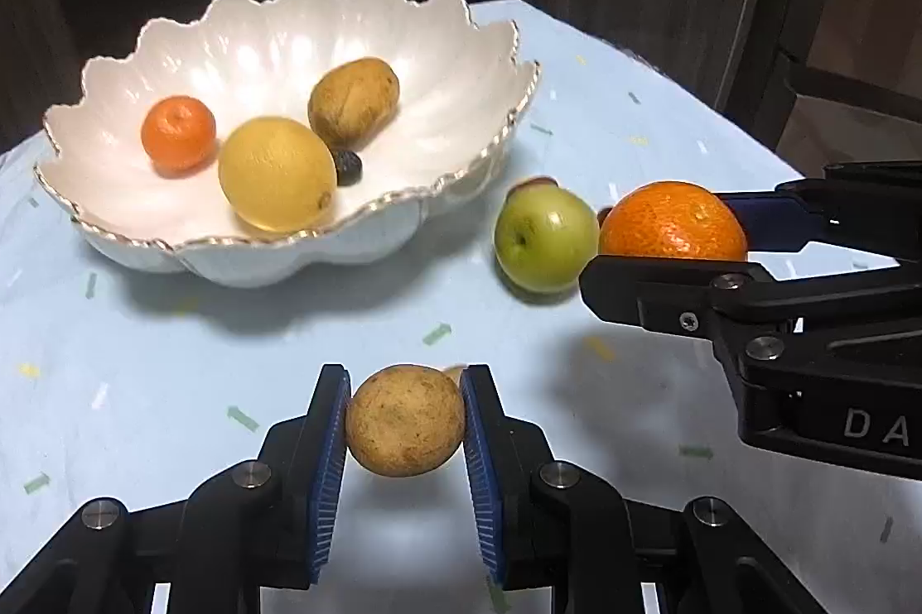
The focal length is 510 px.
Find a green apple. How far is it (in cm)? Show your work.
Location: (545, 239)
Opposite edges: (512, 286), (572, 192)
Size in pixels = √((572 − 512)² + (286 − 192)²) = 112 px
Real size ≈ 5.0 cm
Distance from the camera = focal length × real size ÷ size in pixels = 510 × 5.0 ÷ 112 = 22.8 cm
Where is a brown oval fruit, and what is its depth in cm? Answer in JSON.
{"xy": [353, 100], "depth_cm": 28.7}
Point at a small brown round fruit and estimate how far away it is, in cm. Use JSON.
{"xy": [407, 421], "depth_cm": 10.1}
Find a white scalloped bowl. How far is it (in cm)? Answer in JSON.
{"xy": [477, 78], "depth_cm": 30.4}
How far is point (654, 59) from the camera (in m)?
0.585
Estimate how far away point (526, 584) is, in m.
0.064
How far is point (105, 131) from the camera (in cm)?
27.2
